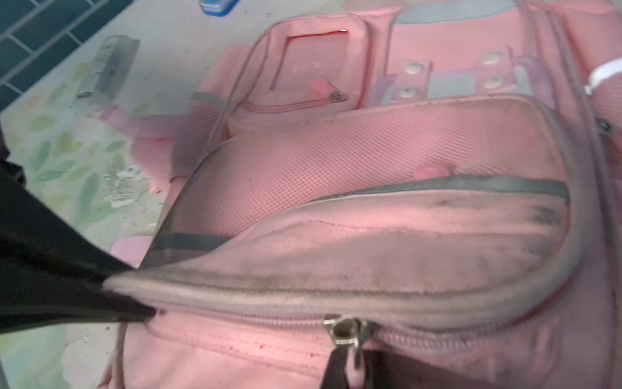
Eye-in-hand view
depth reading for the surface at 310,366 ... 4 inches
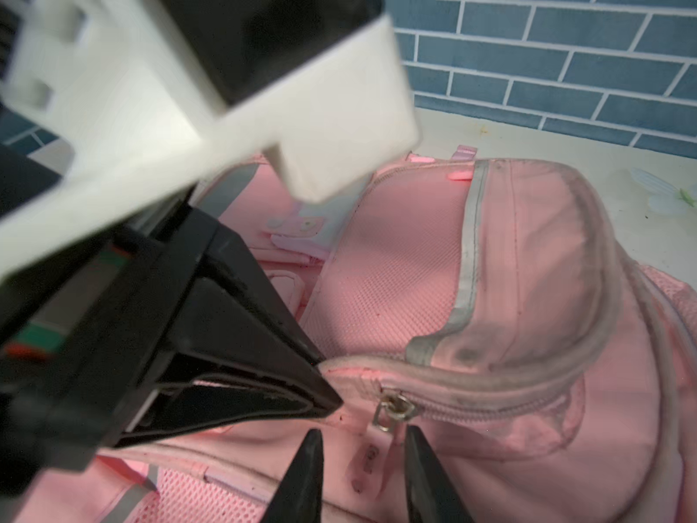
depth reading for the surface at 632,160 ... 15 inches
